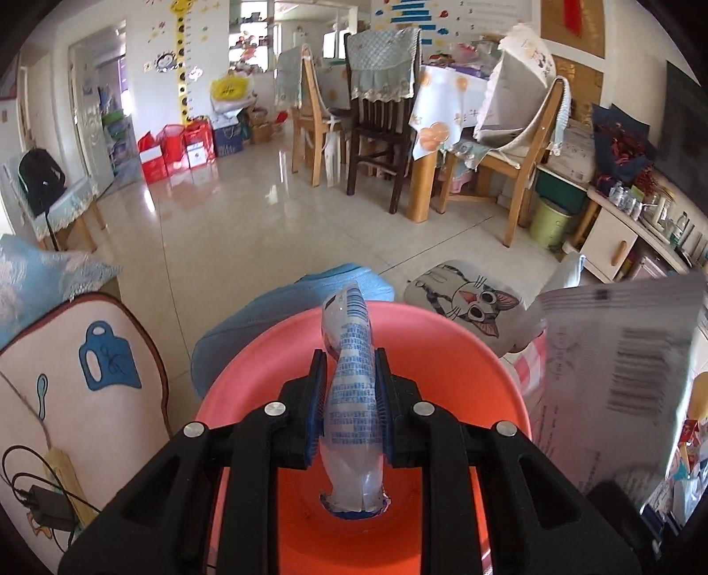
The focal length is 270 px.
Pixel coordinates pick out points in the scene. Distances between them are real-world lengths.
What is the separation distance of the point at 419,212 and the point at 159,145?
7.873 feet

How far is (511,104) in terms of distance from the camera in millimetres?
865

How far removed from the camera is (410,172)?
124.7cm

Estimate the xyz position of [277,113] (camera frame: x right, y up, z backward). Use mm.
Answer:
(-899, 2180, -2766)

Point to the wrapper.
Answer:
[352,398]

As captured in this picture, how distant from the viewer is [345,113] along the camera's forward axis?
4.277ft

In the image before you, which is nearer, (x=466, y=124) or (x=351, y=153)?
(x=466, y=124)

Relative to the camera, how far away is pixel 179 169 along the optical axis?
2.066 m

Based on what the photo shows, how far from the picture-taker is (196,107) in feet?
6.581

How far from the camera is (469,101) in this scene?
0.849 metres

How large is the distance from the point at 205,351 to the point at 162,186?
95.76 inches

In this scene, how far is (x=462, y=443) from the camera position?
0.061m

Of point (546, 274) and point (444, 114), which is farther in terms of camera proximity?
point (546, 274)

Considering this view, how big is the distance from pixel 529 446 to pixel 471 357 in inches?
5.67

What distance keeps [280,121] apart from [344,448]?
352.3 centimetres

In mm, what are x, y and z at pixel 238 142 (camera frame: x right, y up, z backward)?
(-1168, 1533, -2375)

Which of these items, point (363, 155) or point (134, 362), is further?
point (363, 155)

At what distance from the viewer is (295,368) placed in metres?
0.207
